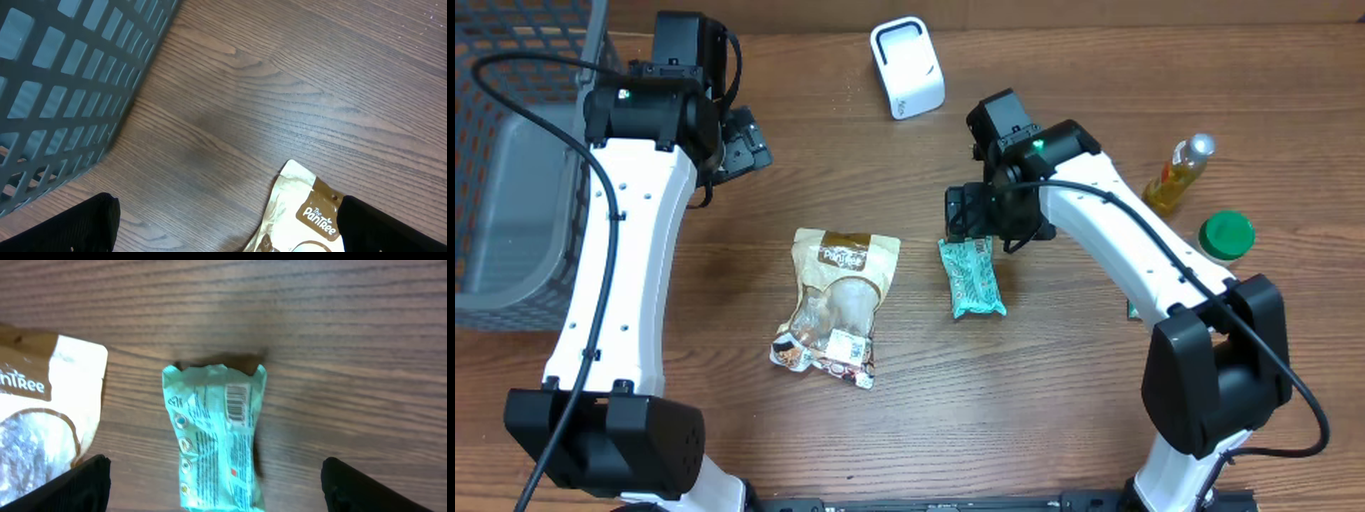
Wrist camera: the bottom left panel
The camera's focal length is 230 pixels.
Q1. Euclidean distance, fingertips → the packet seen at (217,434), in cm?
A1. 7

